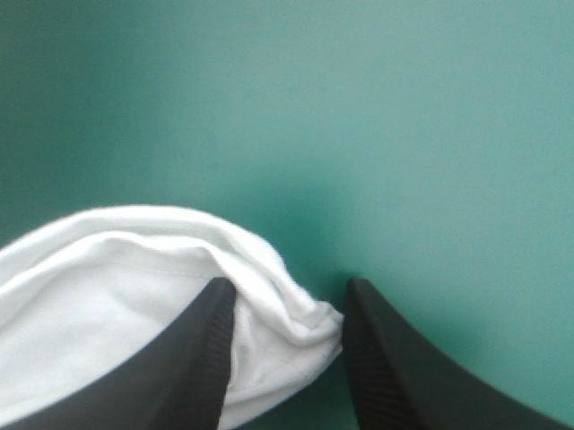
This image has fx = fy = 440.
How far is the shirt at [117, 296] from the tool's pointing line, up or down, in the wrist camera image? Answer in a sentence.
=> Looking through the wrist camera, the vertical separation between the gripper's forward line and the shirt at [117, 296] is 4 mm up.
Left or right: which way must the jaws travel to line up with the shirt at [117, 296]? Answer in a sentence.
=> The shirt at [117, 296] is positioned to the gripper's left.
